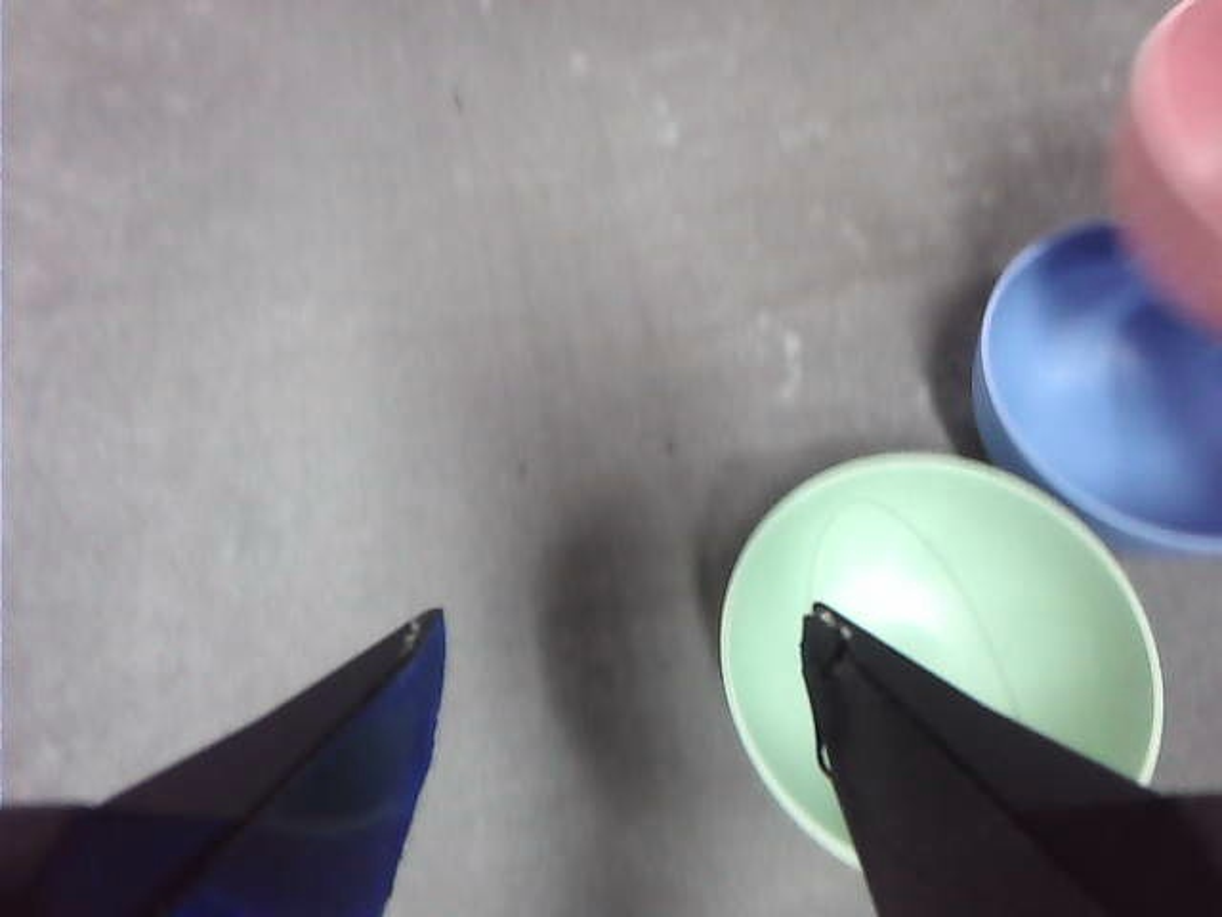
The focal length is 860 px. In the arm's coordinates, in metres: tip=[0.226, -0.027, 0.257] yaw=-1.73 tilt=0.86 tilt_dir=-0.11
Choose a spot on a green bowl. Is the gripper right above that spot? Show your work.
Green bowl: pixel (951, 558)
Spot straight below the gripper: (670, 823)
Gap right in the image ~ 0.120 m
Gap up in the image ~ 0.095 m
Image right, in the arm's axes = (cos(yaw), sin(yaw)) = (cos(-1.73), sin(-1.73)) = (-0.159, -0.987)
Image up, in the arm's axes = (-sin(yaw), cos(yaw)) = (0.987, -0.159)
Move = gap right * image right + gap up * image up = 0.120 * (-0.159, -0.987) + 0.095 * (0.987, -0.159) = (0.075, -0.134) m
Goal = tip + move = (0.226, -0.027) + (0.075, -0.134) = (0.301, -0.161) m
Distance to move = sqrt(0.075**2 + (-0.134)**2) = 0.154 m
Lined up (within 0.02 m)? 0.154 >= 0.02, so no
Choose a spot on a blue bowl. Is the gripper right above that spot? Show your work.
Blue bowl: pixel (1096, 390)
Spot straight below the gripper: (670, 823)
Gap right in the image ~ 0.209 m
Gap up in the image ~ 0.186 m
Image right, in the arm's axes = (cos(yaw), sin(yaw)) = (cos(-1.73), sin(-1.73)) = (-0.159, -0.987)
Image up, in the arm's axes = (-sin(yaw), cos(yaw)) = (0.987, -0.159)
Move = gap right * image right + gap up * image up = 0.209 * (-0.159, -0.987) + 0.186 * (0.987, -0.159) = (0.150, -0.236) m
Goal = tip + move = (0.226, -0.027) + (0.150, -0.236) = (0.376, -0.263) m
Distance to move = sqrt(0.150**2 + (-0.236)**2) = 0.280 m
Lined up (within 0.02 m)? 0.280 >= 0.02, so no
